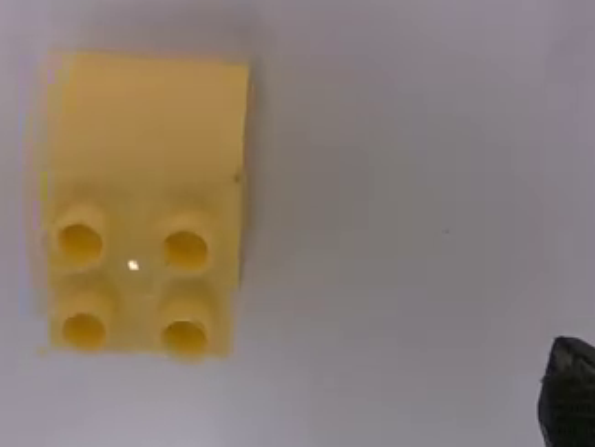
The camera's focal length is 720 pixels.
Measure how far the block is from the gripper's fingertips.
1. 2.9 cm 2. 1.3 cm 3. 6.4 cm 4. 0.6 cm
1. 2.9 cm
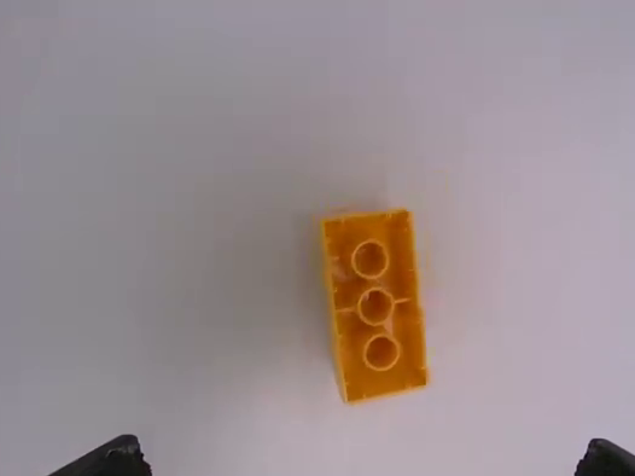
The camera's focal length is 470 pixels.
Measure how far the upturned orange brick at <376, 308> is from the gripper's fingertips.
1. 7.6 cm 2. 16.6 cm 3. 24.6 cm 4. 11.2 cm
1. 7.6 cm
